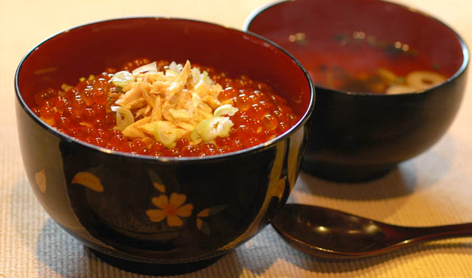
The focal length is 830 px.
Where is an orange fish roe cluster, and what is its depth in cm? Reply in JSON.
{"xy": [102, 131], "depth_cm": 38.4}
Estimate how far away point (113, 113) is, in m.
0.398
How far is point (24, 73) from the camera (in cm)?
39.3
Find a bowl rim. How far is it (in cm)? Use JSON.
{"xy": [167, 159], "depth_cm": 33.5}
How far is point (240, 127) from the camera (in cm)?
39.6
